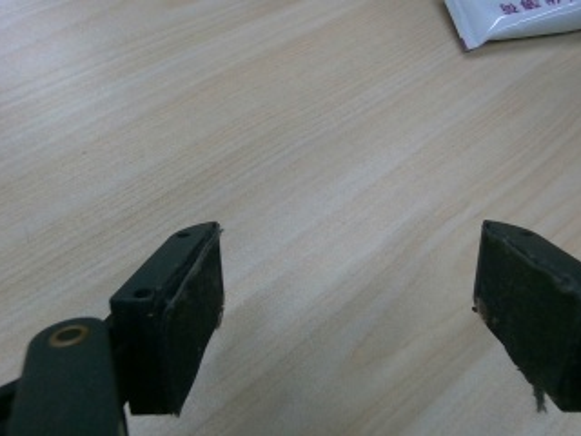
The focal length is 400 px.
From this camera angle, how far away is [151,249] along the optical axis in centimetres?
13.3

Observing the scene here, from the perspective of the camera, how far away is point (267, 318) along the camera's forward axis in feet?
0.403

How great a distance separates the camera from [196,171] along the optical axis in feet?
0.485

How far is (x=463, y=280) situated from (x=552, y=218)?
0.152 feet

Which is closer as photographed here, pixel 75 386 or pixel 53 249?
pixel 75 386

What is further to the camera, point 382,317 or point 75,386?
point 382,317

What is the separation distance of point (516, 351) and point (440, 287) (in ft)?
0.159

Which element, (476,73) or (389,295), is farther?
(476,73)

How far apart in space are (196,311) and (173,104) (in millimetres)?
110

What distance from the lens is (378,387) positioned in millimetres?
113

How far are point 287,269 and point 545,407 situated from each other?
88 millimetres

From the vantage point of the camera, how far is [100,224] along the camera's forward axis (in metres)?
0.138

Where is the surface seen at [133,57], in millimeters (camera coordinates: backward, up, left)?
(-176, 70, 68)

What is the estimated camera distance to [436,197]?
5.66 inches

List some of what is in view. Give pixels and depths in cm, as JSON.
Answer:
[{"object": "tube", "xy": [551, 19], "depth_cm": 18.3}]

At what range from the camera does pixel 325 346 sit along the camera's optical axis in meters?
0.119

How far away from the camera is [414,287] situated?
127mm

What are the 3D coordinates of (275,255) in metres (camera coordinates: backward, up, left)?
(-0.133, -0.012, 0.005)
